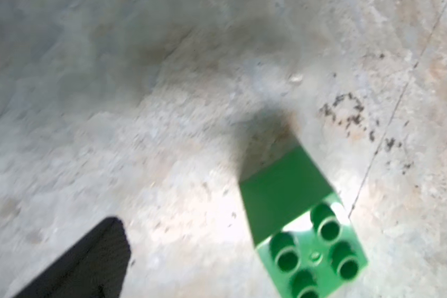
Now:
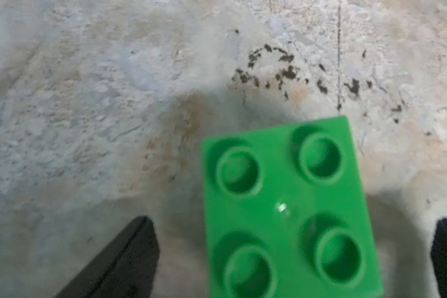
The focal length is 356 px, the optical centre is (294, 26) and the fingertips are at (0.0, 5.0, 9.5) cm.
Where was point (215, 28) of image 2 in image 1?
[321, 67]
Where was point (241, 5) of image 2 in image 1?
[345, 54]
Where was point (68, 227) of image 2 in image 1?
[191, 172]
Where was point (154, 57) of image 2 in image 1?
[273, 73]
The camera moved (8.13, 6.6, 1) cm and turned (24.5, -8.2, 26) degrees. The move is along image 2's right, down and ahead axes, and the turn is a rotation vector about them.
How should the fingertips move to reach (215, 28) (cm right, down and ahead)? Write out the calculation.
In image 1: (321, 67)
Lens distortion: small
With the camera's turn undone = (321, 67) rotated by (-24.5, 8.2, -26) degrees = (437, 205)
Disparity in x = 437 - 215 = 222 px
Pixels from centre = 437 - 294 = 143 px
Depth = (focal length · move right - pixels from centre · move ahead) / disparity = (356 · 8.13 - 143 · 1) / 222 = (2894.28 - 143) / 222 = 2751.28 / 222 = 12.4 cm
Right of the camera = (x - centre x) · depth / focal length = (215 - 294) · 12.4 / 356 = -2.8 cm
Down from the camera = (y - centre y) · depth / focal length = (28 - 26) · 12.4 / 356 = 0.1 cm
From the fingertips = (right, down, depth) - fingertips = (-2.8, 0.1, 12.4) - (0.0, 5.0, 9.5) = (-2.8, -4.9, 2.9) cm
Would closing now pinch that exact spot? no
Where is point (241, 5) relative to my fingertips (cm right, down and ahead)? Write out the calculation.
In image 1: (345, 54)
Lens distortion: small
With the camera's turn undone = (345, 54) rotated by (-24.5, 8.2, -26) degrees = (453, 177)
Disparity in x = 453 - 241 = 212 px
Pixels from centre = 453 - 294 = 159 px
Depth = (focal length · move right - pixels from centre · move ahead) / disparity = (356 · 8.13 - 159 · 1) / 212 = (2894.28 - 159) / 212 = 2735.28 / 212 = 12.9 cm
Right of the camera = (x - centre x) · depth / focal length = (241 - 294) · 12.9 / 356 = -1.9 cm
Down from the camera = (y - centre y) · depth / focal length = (5 - 26) · 12.9 / 356 = -0.8 cm
From the fingertips = (right, down, depth) - fingertips = (-1.9, -0.8, 12.9) - (0.0, 5.0, 9.5) = (-1.9, -5.8, 3.4) cm
Would closing now pinch that exact spot? no
